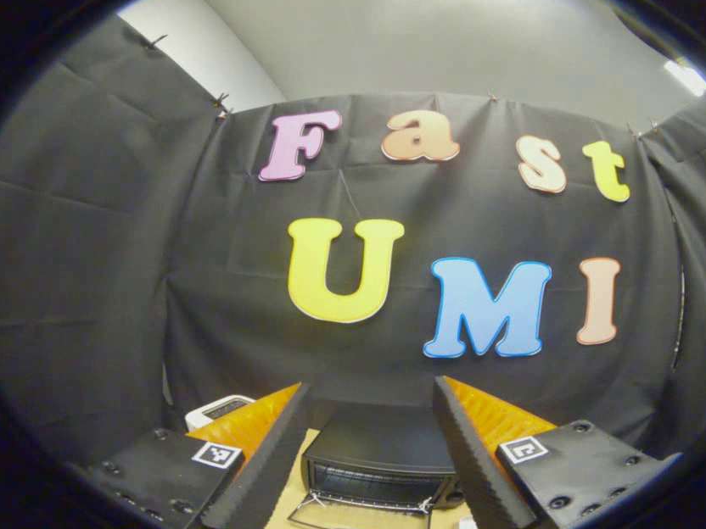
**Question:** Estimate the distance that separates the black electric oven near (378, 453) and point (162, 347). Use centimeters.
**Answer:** The distance is about 90 centimeters.

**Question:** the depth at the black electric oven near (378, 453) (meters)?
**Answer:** The camera is 0.41 meters from the black electric oven near (378, 453).

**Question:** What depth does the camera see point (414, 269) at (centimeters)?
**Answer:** I'd say 73 centimeters.

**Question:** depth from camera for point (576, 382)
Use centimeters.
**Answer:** Somewhere near 55 centimeters.

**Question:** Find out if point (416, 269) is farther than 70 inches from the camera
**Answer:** nope

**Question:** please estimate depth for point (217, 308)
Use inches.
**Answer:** Close to 34 inches.

